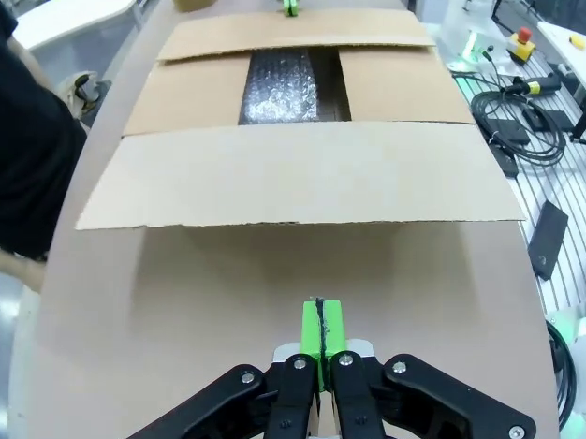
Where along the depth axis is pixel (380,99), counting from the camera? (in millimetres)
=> 315 millimetres.
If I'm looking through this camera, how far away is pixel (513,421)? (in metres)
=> 0.066 metres.
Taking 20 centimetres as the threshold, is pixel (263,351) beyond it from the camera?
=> Yes.
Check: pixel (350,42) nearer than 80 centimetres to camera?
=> Yes.
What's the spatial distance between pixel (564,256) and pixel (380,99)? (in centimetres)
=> 46.6 centimetres.
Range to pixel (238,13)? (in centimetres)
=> 63.4 centimetres.
